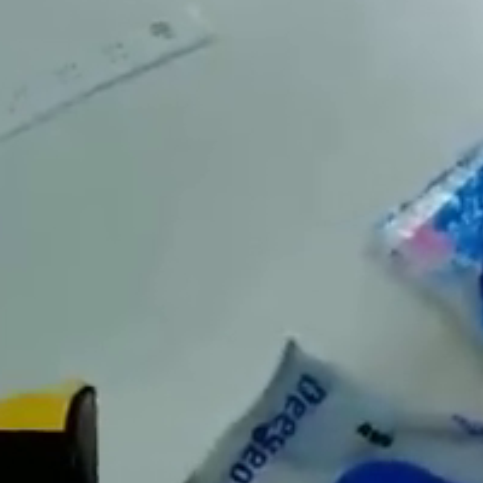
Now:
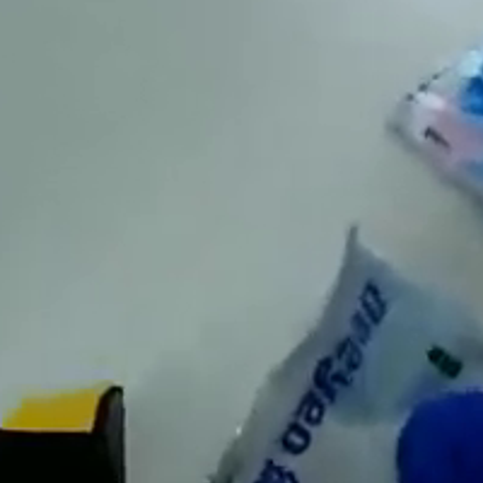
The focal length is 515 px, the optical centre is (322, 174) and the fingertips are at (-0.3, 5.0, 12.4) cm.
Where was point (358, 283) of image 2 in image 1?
[294, 376]
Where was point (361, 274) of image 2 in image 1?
[297, 369]
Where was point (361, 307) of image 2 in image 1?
[297, 392]
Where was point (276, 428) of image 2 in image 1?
[224, 465]
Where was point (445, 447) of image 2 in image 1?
out of view
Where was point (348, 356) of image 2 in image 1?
[283, 425]
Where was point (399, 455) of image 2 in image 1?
out of view
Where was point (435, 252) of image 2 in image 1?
[388, 353]
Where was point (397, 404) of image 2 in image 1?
[329, 463]
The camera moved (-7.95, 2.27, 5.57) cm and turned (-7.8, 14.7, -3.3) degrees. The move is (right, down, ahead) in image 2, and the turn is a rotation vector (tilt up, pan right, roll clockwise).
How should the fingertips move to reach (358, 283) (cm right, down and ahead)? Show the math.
Match in image 1: (294, 376)
Lens distortion: large, but it has little effect on this depth
With the camera's turn undone = (294, 376) rotated by (7.8, -14.7, 3.3) degrees = (151, 301)
Parallax in x = 151 - 358 = -207 px
Pixels from centre = 151 - 322 = -171 px
Depth = (focal length × move right - pixels from centre × move ahead) / parallax = (515 × (-7.95) - (-171) × 5.57) / (-207) = (-4094.25 - (-952.47)) / (-207) = -3141.78 / (-207) = 15.2 cm
Right of the camera = (x - centre x) × depth / focal length = (358 - 322) × 15.2 / 515 = 1.1 cm
Down from the camera = (y - centre y) × depth / focal length = (283 - 174) × 15.2 / 515 = 3.2 cm
Offset = (right, down, depth) - fingertips = (1.1, 3.2, 15.2) - (-0.3, 5.0, 12.4) = (1.4, -1.8, 2.8) cm
Between the fingers? no
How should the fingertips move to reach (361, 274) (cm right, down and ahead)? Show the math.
Match in image 1: (297, 369)
Lens distortion: large, but it has little effect on this depth
With the camera's turn undone = (297, 369) rotated by (7.8, -14.7, 3.3) degrees = (154, 294)
Parallax in x = 154 - 361 = -207 px
Pixels from centre = 154 - 322 = -168 px
Depth = (focal length × move right - pixels from centre × move ahead) / parallax = (515 × (-7.95) - (-168) × 5.57) / (-207) = (-4094.25 - (-935.76)) / (-207) = -3158.49 / (-207) = 15.3 cm
Right of the camera = (x - centre x) × depth / focal length = (361 - 322) × 15.3 / 515 = 1.2 cm
Down from the camera = (y - centre y) × depth / focal length = (274 - 174) × 15.3 / 515 = 3.0 cm
Offset = (right, down, depth) - fingertips = (1.2, 3.0, 15.3) - (-0.3, 5.0, 12.4) = (1.5, -2.0, 2.9) cm
Between the fingers? no
